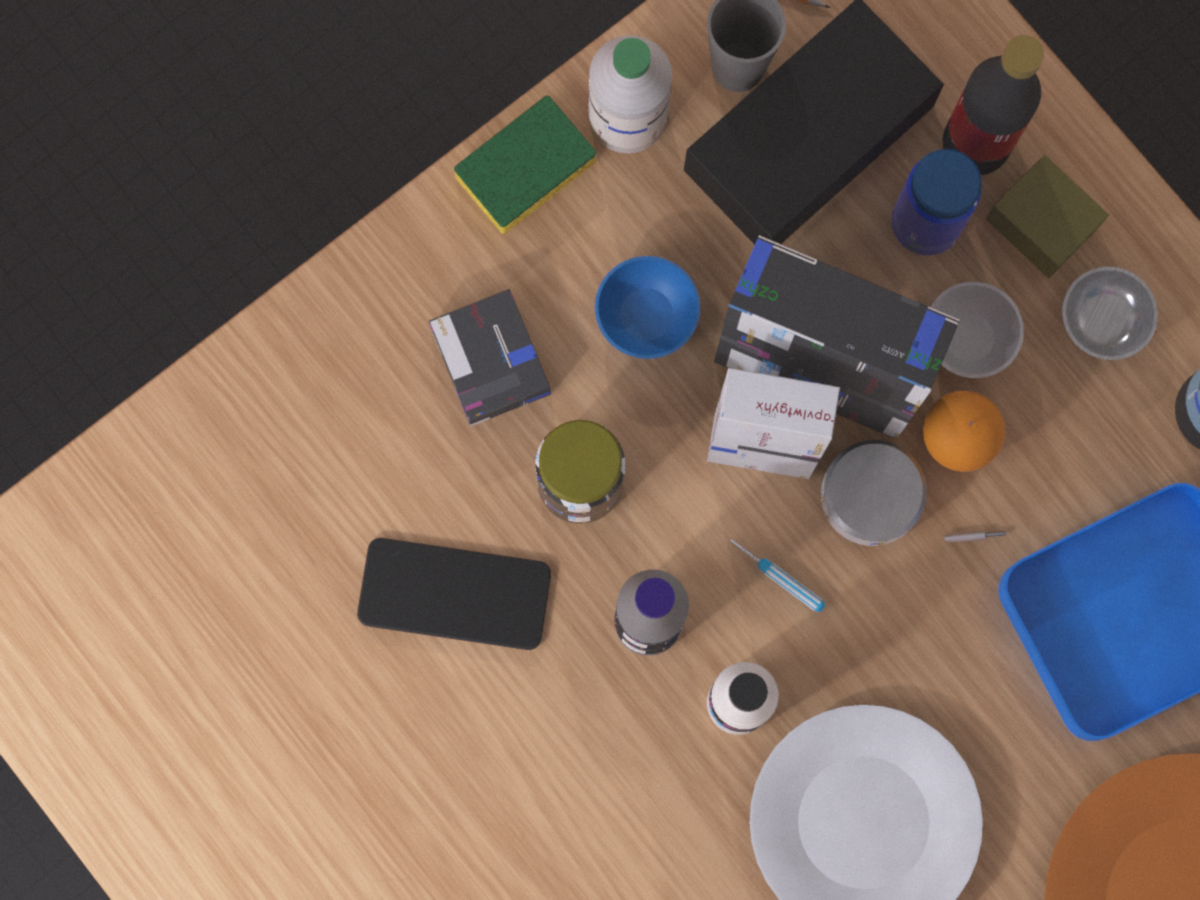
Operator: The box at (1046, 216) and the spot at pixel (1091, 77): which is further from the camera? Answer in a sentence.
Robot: In terms of distance to the camera, between the box at (1046, 216) and the spot at pixel (1091, 77) the larger belongs to the spot at pixel (1091, 77).
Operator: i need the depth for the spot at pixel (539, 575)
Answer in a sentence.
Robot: Relative to the camera, the spot at pixel (539, 575) sits at a depth of 2.1 metres.
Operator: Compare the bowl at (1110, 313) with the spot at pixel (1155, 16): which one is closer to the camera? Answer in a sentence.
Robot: Between the bowl at (1110, 313) and the spot at pixel (1155, 16), the one that comes first in depth is the bowl at (1110, 313).
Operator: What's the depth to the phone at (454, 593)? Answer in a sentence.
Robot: The distance between the lens and the phone at (454, 593) is 2.1 metres.
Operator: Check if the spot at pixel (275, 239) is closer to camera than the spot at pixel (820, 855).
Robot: no
